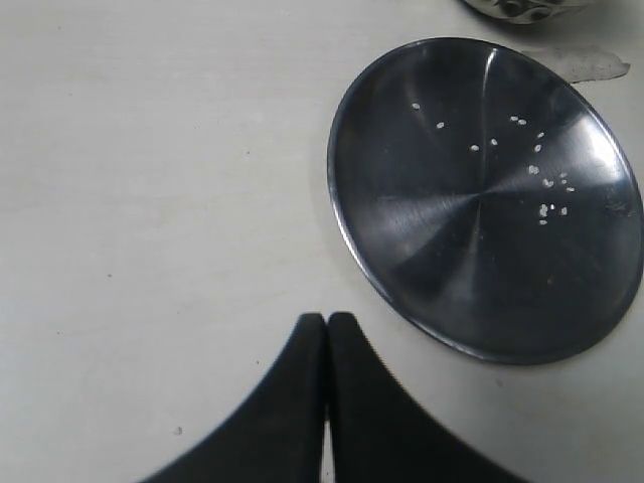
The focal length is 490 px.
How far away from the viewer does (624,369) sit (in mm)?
286

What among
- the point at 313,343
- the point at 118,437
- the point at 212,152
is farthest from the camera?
the point at 212,152

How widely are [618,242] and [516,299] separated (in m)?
0.08

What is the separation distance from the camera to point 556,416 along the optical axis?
0.27m

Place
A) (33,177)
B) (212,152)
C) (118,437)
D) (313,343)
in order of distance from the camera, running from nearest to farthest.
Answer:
(313,343), (118,437), (33,177), (212,152)

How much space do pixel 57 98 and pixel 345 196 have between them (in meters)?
0.16

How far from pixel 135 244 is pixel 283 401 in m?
0.18

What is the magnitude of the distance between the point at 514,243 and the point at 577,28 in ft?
0.67

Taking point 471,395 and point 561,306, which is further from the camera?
point 561,306

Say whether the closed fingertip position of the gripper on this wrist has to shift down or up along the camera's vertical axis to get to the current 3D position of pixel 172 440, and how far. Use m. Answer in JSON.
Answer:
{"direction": "down", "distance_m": 0.062}

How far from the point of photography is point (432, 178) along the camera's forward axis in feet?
0.98

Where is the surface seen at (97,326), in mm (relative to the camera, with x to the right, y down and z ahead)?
(-99, 48, 222)

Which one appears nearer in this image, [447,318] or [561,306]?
[447,318]

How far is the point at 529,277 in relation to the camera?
28.9 cm

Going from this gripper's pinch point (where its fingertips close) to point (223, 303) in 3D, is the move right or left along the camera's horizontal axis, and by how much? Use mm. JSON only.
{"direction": "left", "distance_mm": 48}

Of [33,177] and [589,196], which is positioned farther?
[589,196]

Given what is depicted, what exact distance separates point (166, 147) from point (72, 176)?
4.7 centimetres

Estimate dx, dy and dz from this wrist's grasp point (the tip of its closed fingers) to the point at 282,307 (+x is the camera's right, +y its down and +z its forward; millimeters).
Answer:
(-21, 12, 128)

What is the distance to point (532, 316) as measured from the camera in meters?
0.28

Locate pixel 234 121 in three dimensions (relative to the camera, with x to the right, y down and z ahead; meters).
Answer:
(-0.048, -0.055, 0.279)

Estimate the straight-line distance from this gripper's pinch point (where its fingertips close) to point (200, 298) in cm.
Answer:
13.3

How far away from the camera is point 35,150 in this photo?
244 mm

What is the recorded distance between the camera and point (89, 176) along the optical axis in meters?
0.25

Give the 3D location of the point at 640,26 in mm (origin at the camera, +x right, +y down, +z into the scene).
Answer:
(264, -159, 411)

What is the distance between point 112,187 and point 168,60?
0.274 ft

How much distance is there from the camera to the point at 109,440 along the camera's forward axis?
20.8 centimetres

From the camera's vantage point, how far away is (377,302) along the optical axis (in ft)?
0.86
